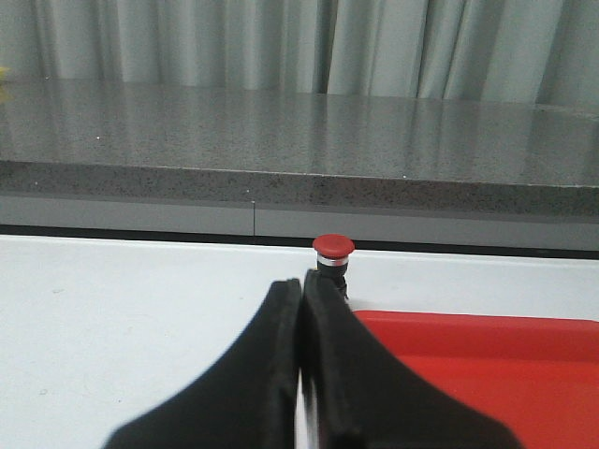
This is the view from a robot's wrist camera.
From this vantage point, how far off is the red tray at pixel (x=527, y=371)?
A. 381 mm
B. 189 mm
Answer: A
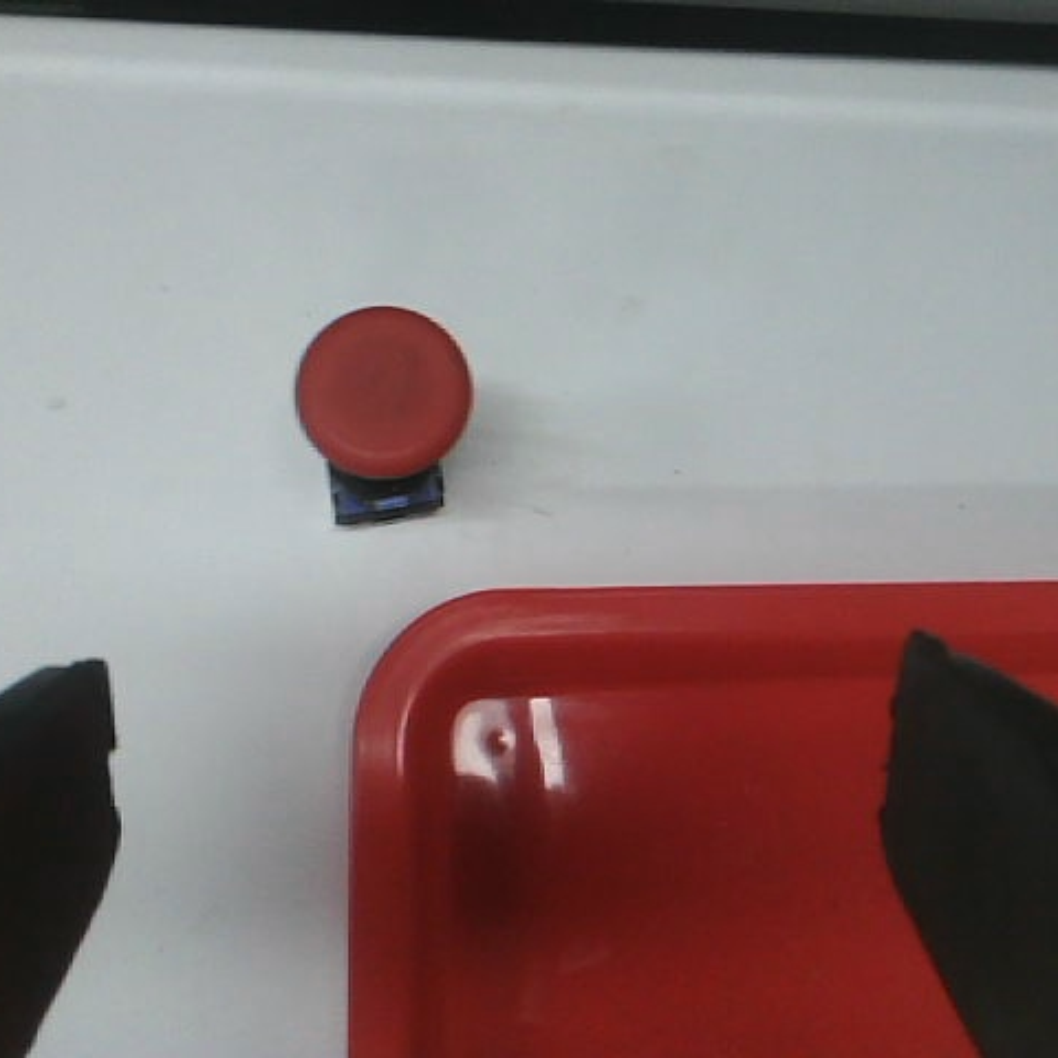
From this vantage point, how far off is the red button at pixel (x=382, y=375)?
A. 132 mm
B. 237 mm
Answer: B
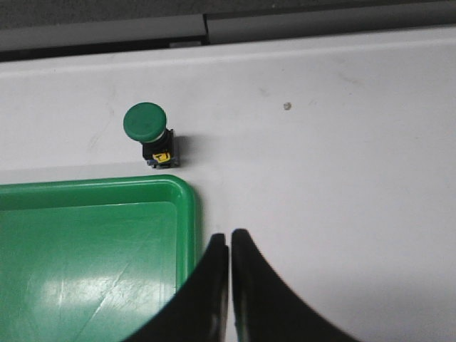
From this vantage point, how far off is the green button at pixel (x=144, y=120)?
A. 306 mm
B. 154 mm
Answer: A
